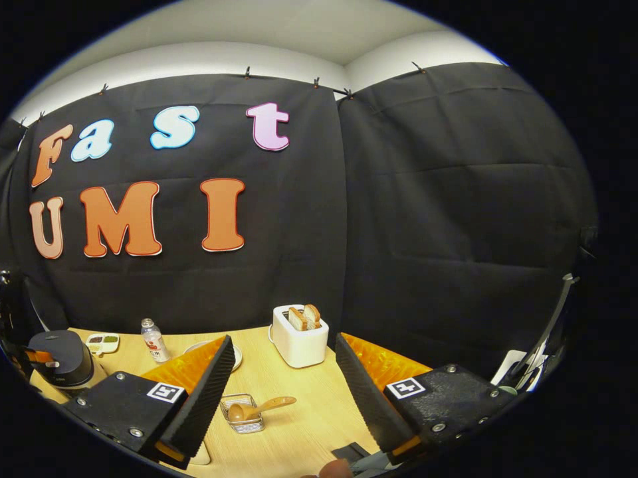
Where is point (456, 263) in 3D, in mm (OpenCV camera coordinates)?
(464, 84, 589)

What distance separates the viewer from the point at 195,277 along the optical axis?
26.85 inches

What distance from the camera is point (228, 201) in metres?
0.718

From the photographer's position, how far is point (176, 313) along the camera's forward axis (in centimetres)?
64.8

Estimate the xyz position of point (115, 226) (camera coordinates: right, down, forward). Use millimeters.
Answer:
(-714, -59, 491)

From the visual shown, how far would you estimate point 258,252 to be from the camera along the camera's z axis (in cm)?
79.9

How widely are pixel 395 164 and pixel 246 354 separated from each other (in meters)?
0.957

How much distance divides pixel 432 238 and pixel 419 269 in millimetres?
134

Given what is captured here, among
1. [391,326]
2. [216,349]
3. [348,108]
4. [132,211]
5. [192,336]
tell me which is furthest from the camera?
[348,108]

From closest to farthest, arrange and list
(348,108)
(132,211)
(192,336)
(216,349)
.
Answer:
(216,349) < (132,211) < (192,336) < (348,108)

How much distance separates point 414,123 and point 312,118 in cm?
47.2

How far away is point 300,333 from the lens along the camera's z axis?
0.490m

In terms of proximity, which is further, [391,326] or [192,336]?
[391,326]

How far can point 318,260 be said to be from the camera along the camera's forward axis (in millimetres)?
934

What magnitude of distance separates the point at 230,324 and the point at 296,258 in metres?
0.434

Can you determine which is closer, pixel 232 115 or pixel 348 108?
pixel 232 115

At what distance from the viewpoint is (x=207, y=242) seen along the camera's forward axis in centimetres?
69.5

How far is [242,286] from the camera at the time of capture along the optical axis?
0.781 meters

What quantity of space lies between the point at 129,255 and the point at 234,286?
44.5 centimetres

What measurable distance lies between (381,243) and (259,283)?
526 millimetres

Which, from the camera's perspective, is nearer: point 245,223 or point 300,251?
point 245,223

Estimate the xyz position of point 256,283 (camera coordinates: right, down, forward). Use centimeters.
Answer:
(-24.7, 20.4, 80.8)

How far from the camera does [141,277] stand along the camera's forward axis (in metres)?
0.567
